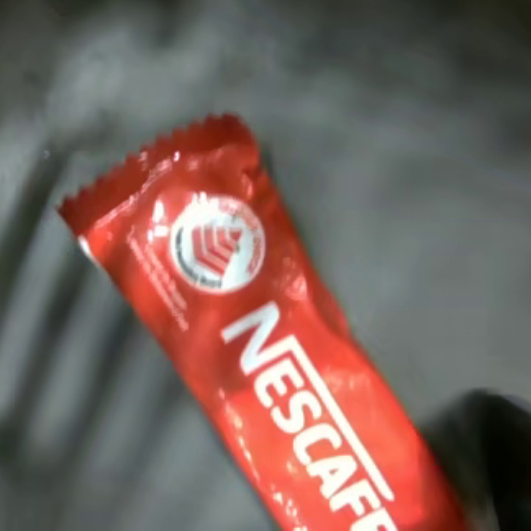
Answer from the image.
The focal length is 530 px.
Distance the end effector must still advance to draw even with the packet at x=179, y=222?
roughly 0.9 cm

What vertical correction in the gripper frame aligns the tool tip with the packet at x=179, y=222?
up 3.6 cm

